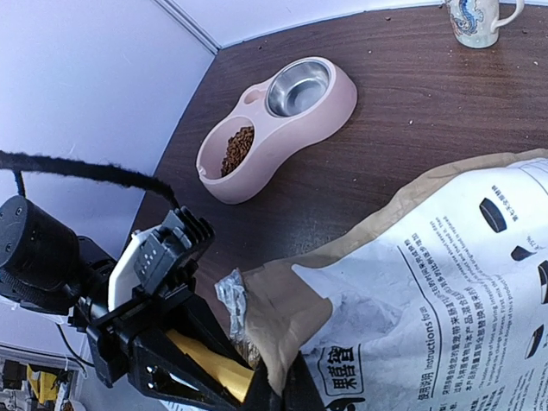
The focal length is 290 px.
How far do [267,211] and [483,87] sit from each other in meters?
0.366

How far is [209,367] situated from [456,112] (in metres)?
0.392

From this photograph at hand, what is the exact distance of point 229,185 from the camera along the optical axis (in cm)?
45.1

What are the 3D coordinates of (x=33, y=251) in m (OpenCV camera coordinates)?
(-0.162, 0.031, 0.149)

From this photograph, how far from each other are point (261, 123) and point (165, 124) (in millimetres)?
435

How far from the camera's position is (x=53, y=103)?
1.691ft

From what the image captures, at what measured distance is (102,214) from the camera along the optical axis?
656 millimetres

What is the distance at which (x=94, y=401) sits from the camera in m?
0.522

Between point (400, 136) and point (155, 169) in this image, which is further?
point (155, 169)

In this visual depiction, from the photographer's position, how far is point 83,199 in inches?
24.15

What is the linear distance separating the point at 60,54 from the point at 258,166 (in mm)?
567

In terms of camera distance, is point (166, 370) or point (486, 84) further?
point (486, 84)

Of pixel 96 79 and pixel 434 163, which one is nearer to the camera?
pixel 434 163

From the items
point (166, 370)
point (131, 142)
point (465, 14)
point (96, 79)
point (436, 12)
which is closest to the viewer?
point (166, 370)

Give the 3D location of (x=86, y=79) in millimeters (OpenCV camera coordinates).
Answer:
(-457, -304, 568)

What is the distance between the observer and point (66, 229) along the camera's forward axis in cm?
19.1

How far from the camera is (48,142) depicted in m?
0.527

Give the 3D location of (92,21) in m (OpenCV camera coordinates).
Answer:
(-0.456, -0.460, 0.534)

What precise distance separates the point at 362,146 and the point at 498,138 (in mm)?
186

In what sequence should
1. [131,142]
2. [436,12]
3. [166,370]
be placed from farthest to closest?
[131,142]
[436,12]
[166,370]

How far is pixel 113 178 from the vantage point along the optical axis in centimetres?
67.0

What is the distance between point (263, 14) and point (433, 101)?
1.660 feet

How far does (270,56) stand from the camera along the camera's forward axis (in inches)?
24.00
